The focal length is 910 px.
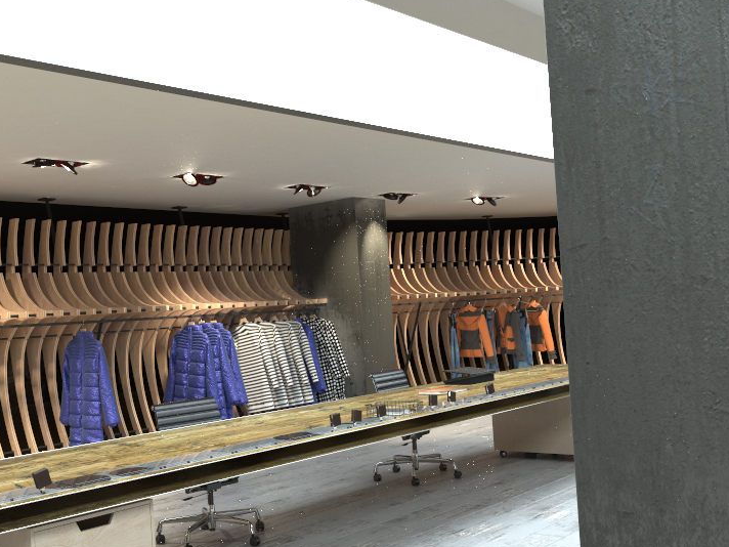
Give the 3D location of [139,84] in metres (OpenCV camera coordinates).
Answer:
(-1.10, -0.93, 4.44)

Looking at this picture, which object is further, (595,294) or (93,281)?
(93,281)

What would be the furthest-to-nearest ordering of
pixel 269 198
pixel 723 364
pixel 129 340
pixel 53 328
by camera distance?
pixel 269 198, pixel 129 340, pixel 53 328, pixel 723 364

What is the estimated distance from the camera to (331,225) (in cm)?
1145

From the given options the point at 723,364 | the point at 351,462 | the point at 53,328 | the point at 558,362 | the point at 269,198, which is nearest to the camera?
the point at 723,364

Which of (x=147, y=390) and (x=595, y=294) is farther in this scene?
(x=147, y=390)

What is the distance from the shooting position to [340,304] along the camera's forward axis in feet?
37.3

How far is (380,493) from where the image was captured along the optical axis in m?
6.73

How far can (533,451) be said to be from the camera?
25.6 feet

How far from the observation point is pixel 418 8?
3.76m

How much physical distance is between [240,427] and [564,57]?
4251 mm

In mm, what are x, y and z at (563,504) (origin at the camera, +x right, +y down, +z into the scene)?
(1314, 1526, 6024)

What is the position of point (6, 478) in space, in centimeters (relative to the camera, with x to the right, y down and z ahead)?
(-150, 86, 371)

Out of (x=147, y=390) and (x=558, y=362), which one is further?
(x=558, y=362)

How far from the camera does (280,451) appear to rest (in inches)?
182

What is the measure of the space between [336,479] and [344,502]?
90 cm

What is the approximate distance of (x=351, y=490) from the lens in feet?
22.6

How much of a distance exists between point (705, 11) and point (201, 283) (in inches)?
398

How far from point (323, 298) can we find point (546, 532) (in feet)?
21.4

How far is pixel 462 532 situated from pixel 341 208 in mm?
6436

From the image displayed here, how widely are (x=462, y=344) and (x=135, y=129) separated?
26.3ft

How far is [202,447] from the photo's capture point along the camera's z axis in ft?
14.2

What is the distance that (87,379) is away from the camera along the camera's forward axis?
860 centimetres
